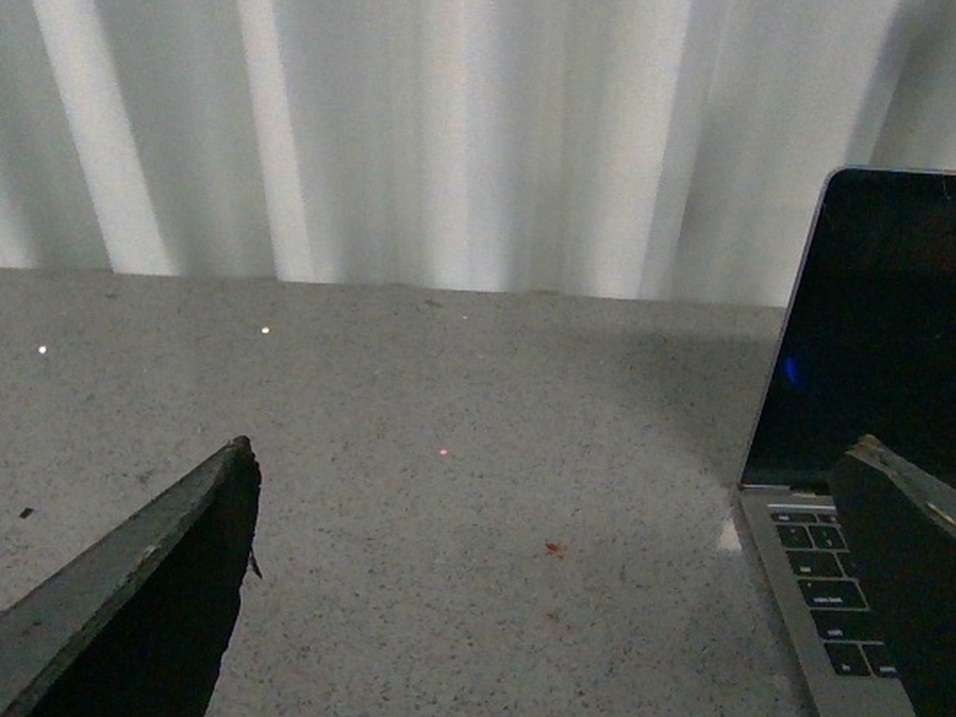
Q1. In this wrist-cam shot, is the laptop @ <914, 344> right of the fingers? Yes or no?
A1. Yes.

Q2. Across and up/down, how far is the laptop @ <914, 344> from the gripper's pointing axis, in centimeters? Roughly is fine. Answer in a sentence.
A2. In the gripper's own frame, pointing the fingers straight at the laptop @ <914, 344> calls for a shift of 23 centimeters to the right and 13 centimeters down.

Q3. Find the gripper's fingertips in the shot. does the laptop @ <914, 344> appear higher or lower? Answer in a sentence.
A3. In the shot, the laptop @ <914, 344> appears higher than the gripper's fingertips.

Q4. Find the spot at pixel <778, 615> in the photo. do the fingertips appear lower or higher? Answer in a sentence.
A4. The fingertips are higher in the photo.

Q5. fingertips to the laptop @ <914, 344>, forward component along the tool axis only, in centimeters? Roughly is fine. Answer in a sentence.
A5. For the fingertips to be even with the laptop @ <914, 344>, the arm must advance 24 centimeters.

